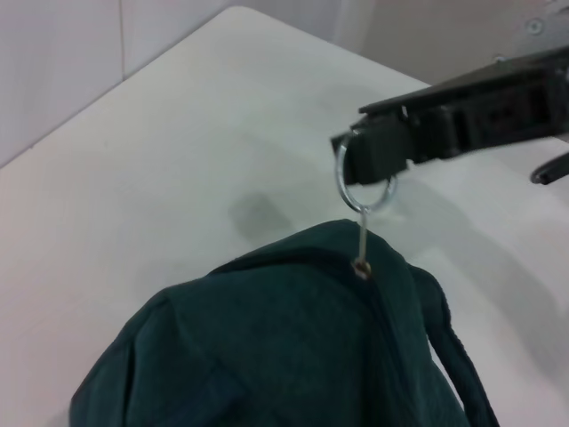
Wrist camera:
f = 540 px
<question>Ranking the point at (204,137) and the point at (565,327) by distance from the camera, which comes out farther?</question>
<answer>point at (204,137)</answer>
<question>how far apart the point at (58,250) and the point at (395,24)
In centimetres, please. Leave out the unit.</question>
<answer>120.3</answer>
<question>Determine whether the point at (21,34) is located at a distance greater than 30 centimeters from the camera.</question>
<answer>yes</answer>
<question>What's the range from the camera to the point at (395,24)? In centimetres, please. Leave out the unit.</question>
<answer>141.4</answer>
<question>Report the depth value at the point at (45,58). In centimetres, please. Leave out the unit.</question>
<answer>46.7</answer>
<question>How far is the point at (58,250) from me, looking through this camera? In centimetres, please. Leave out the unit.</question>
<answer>44.4</answer>
